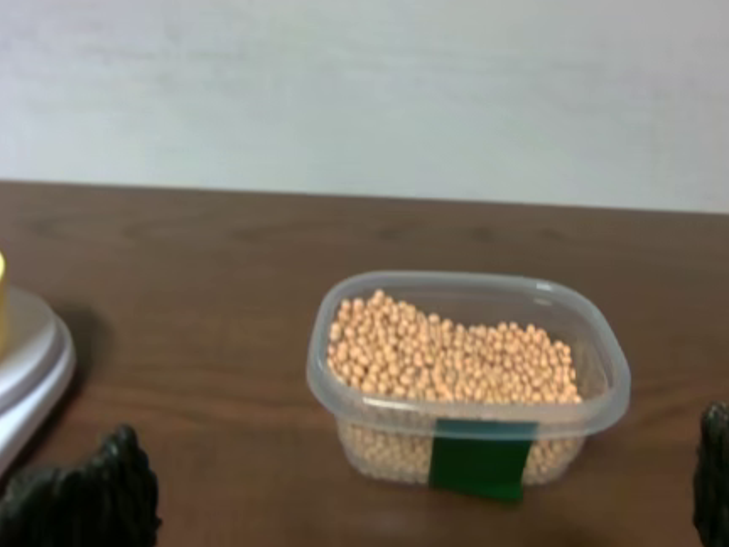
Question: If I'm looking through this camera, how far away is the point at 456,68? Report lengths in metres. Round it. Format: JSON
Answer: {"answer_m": 0.55}

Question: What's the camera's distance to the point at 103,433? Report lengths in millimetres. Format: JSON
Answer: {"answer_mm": 322}

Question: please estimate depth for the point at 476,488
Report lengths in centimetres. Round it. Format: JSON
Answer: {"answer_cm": 28}

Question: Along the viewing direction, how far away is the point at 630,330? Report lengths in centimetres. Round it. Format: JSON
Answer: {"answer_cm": 41}

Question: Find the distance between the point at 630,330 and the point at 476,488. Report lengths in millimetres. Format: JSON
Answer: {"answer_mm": 211}

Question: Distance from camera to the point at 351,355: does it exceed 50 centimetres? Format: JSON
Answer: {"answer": false}

